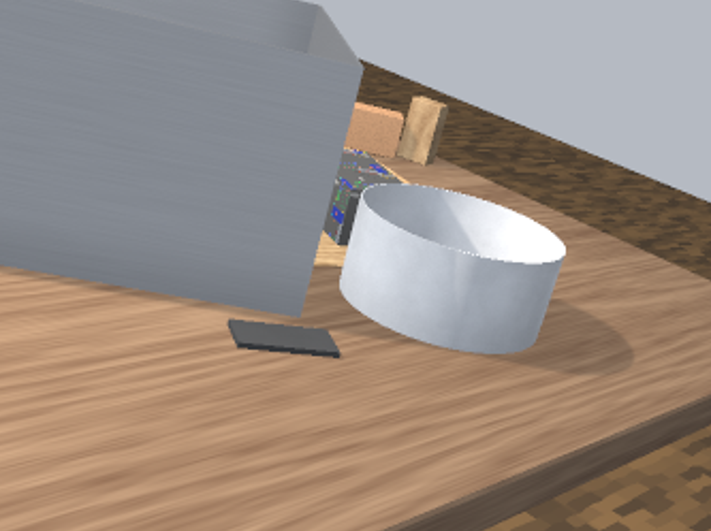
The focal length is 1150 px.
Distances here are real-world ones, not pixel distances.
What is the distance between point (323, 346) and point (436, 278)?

8.9 centimeters

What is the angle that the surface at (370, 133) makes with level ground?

90°

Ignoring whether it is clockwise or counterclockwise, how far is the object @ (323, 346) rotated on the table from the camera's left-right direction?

17°

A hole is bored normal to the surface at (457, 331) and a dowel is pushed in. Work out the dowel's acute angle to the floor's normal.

89°

